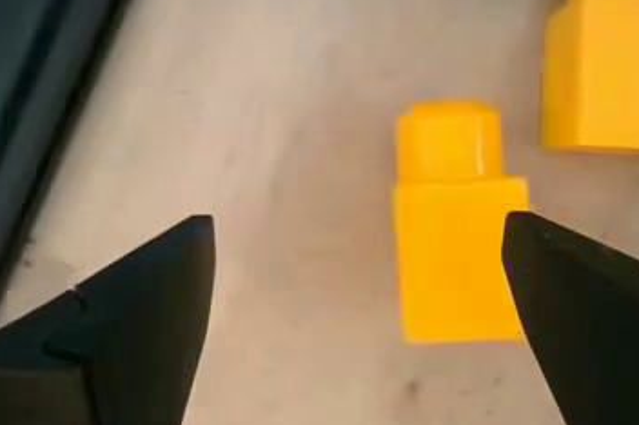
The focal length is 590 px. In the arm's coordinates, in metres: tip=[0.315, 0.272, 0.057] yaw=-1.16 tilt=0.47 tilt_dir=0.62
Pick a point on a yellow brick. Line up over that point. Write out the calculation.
Yellow brick: at (456, 224)
Spot straight below the gripper: (361, 219)
Error right in the picture ≈ 0.022 m
Error up in the picture ≈ 0.000 m
Picture right, in the arm's axes = (cos(yaw), sin(yaw)) = (cos(-1.16), sin(-1.16)) = (0.399, -0.917)
Picture up, in the arm's axes = (-sin(yaw), cos(yaw)) = (0.917, 0.399)
Move = error right × picture right + error up × picture up = 0.022 × (0.399, -0.917) + 0.000 × (0.917, 0.399) = (0.009, -0.020) m
Goal = tip + move = (0.315, 0.272) + (0.009, -0.020) = (0.324, 0.252) m
Length of the move = √(0.009² + (-0.020)²) = 0.022 m
Lined up already (within 0.02 m)? 0.022 ≥ 0.02, so no
